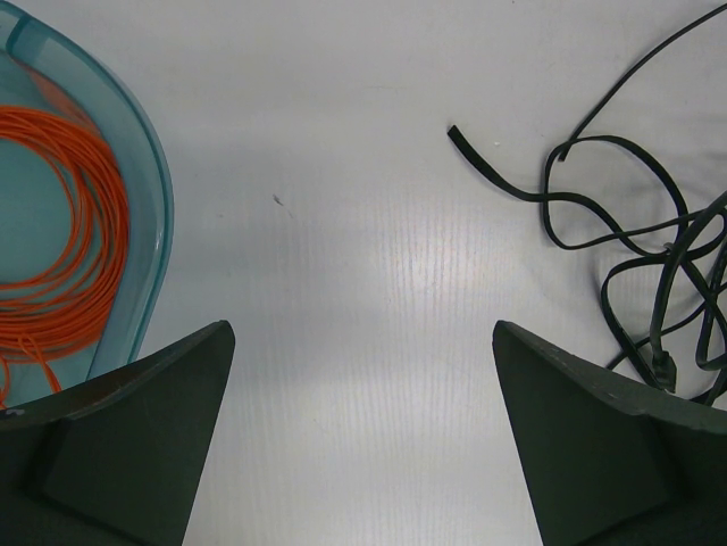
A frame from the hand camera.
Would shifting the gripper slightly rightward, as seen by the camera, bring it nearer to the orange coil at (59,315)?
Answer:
no
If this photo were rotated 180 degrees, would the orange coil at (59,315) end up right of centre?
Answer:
yes
